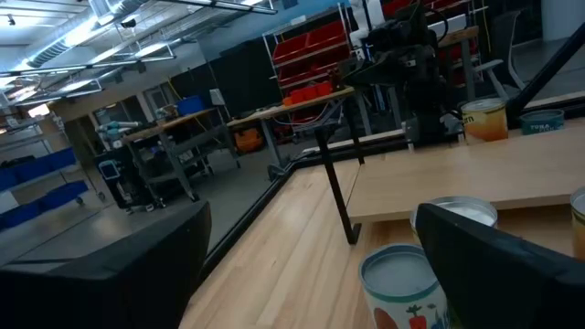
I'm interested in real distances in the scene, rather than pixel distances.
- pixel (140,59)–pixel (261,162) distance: 289cm.
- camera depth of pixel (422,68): 52cm.
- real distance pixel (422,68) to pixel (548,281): 53cm.
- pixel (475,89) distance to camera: 296cm.
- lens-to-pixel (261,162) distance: 438cm.
